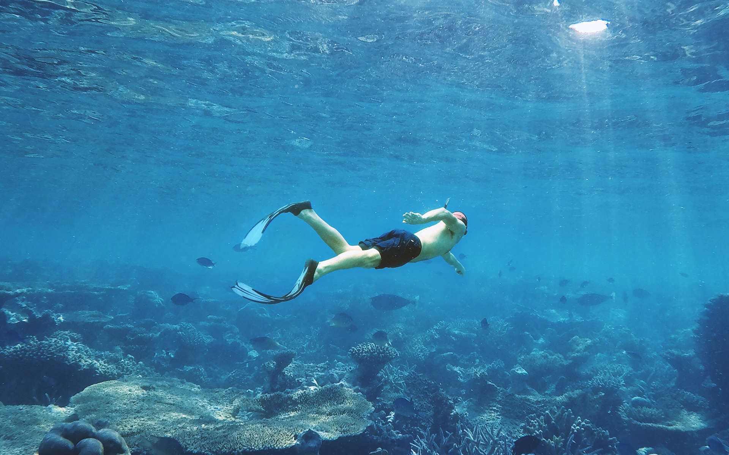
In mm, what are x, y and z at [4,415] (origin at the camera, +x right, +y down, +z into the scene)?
(-6354, 3323, 6246)

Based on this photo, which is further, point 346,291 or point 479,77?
point 346,291

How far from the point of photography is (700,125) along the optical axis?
16812mm

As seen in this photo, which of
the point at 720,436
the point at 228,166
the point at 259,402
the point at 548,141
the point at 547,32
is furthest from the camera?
the point at 228,166

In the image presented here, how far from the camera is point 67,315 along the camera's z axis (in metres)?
14.7

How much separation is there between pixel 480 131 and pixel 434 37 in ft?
30.3

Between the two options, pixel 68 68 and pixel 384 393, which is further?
pixel 68 68

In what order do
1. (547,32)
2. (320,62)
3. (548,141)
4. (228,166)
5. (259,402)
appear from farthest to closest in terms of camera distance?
(228,166) > (548,141) > (320,62) > (547,32) > (259,402)

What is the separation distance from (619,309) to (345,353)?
30808 mm

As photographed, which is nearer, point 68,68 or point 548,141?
point 68,68

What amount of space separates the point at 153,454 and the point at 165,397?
259cm

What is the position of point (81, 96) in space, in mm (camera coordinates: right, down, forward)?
(-13594, -6300, 16984)

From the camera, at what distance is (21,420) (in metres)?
6.12

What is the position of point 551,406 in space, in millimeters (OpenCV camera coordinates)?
(4897, 4678, 9242)

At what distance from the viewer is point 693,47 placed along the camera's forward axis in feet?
37.7

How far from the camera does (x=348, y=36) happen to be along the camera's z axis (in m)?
12.2

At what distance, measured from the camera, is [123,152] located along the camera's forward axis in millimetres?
25938

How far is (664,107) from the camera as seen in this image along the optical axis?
1545 cm

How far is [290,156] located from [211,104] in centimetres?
927

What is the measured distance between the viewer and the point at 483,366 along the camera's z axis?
558 inches

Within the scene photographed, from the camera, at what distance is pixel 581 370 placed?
14398 millimetres

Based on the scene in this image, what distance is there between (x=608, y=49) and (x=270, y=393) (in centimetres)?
1467

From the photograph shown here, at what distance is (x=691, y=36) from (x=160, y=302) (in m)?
26.7
